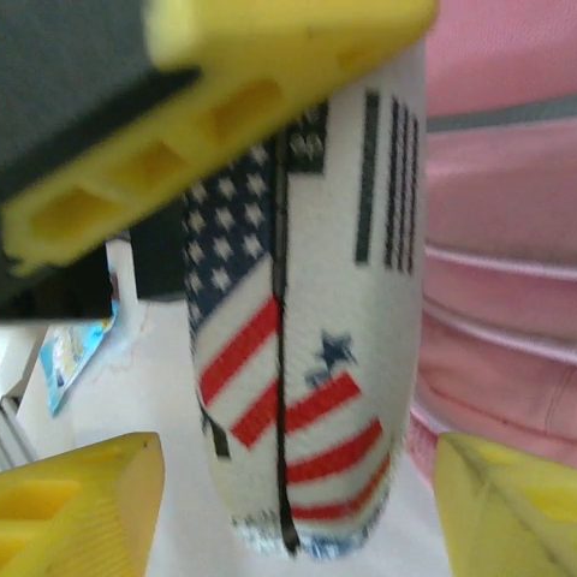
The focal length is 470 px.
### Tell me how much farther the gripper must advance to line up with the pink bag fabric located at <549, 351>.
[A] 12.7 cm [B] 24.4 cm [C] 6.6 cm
[C] 6.6 cm

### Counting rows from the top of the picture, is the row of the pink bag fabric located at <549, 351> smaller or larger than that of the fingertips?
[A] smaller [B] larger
[A] smaller

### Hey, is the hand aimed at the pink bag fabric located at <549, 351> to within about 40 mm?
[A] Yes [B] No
[B] No

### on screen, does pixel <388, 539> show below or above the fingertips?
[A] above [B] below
[B] below

